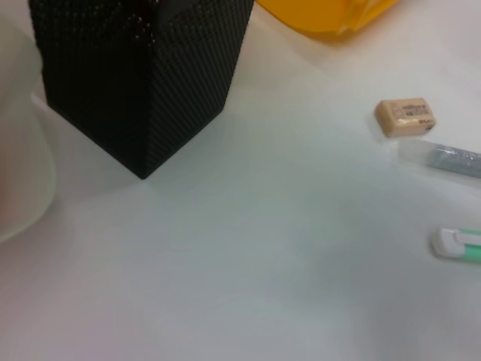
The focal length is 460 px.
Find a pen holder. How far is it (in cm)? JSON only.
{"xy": [143, 74], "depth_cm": 18.1}
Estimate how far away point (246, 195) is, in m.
0.252
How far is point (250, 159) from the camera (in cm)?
26.5
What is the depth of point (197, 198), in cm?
24.5
